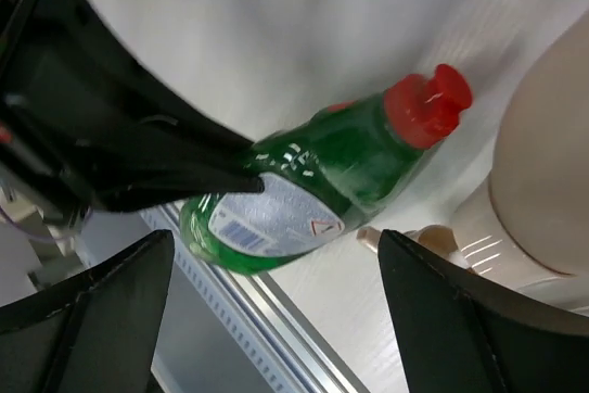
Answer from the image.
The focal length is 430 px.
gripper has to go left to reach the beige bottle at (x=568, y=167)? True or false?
False
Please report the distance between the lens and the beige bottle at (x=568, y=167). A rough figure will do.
It's 0.12 m away.
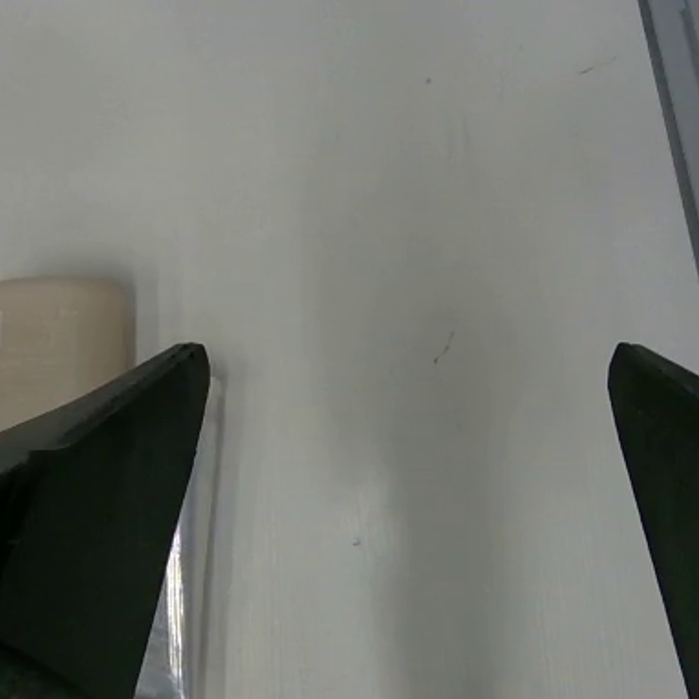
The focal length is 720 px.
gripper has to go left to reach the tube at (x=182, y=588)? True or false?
True
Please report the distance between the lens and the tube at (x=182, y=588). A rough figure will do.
It's 0.41 m away.
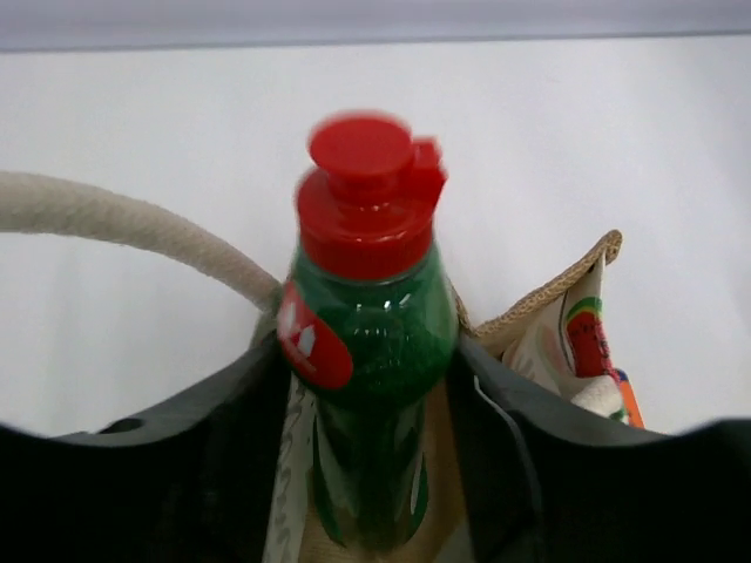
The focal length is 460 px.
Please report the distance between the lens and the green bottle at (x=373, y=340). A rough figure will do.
It's 0.11 m away.
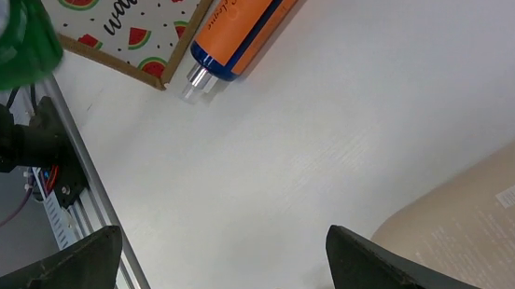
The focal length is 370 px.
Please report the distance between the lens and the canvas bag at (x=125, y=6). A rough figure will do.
It's 0.39 m away.
